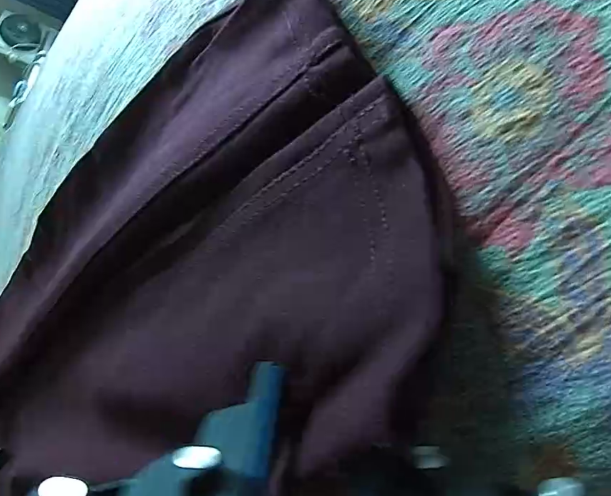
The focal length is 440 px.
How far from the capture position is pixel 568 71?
10.4 cm

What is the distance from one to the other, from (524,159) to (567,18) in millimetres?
51

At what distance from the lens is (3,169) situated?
4.301 ft

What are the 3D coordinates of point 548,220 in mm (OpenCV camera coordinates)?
(63, -8, 103)

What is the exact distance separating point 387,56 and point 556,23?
65 millimetres

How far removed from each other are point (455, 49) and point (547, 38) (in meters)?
0.03

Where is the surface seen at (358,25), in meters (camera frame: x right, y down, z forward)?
(0.022, -0.094, 0.168)

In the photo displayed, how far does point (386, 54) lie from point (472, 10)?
0.122 ft

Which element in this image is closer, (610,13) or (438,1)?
(610,13)

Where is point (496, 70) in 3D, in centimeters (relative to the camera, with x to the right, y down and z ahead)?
(5.9, -5.6, 12.1)

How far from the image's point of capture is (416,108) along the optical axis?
14.0 cm

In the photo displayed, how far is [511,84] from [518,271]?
0.06m

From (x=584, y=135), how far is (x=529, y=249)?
0.04 metres

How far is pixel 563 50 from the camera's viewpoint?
10.6 cm

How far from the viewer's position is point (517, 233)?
0.11 metres

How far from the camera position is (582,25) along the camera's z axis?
10.2 cm

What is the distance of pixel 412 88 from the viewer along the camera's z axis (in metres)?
0.14

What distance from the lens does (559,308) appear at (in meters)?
0.10

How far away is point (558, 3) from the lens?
4.26 inches
